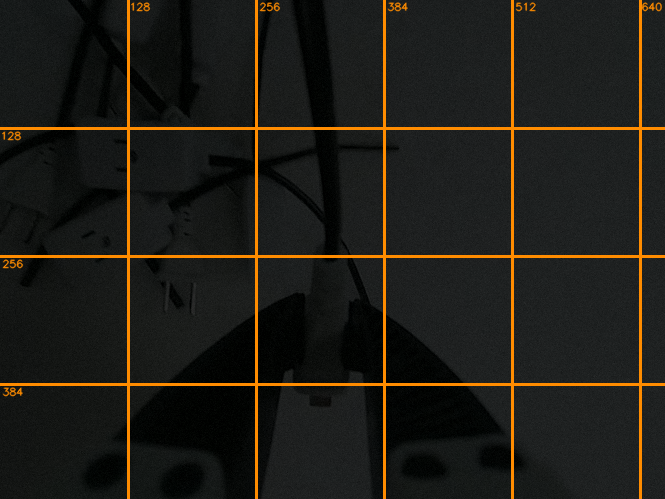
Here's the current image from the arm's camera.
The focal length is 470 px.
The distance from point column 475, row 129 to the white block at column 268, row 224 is 12.9 centimeters.
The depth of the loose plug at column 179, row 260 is 24.3 centimeters.
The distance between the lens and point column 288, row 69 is 25.4 centimeters.
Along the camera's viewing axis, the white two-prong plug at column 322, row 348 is 12.6 centimeters out.
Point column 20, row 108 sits 23.3 centimeters from the camera.
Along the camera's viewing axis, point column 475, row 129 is 26.9 centimeters out.
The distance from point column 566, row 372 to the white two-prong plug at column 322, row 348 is 20.9 centimeters.
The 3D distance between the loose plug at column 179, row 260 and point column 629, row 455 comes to 28.3 centimeters.
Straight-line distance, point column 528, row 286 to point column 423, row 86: 12.8 centimeters.
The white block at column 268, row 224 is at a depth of 25.0 centimeters.
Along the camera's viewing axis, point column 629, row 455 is 27.9 centimeters out.
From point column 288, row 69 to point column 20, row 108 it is 13.5 centimeters.
